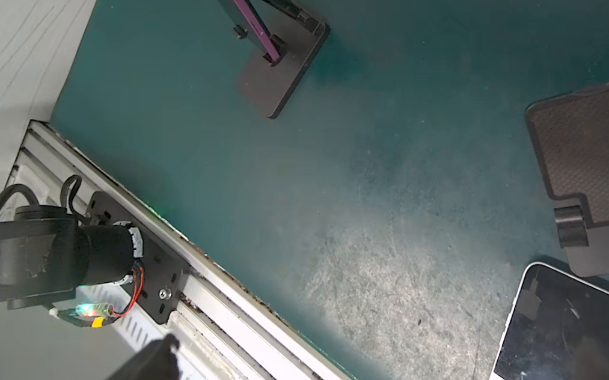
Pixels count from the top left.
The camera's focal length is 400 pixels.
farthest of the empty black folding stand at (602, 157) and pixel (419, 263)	pixel (419, 263)
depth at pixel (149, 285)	528 millimetres
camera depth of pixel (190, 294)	504 millimetres
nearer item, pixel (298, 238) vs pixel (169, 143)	pixel (298, 238)
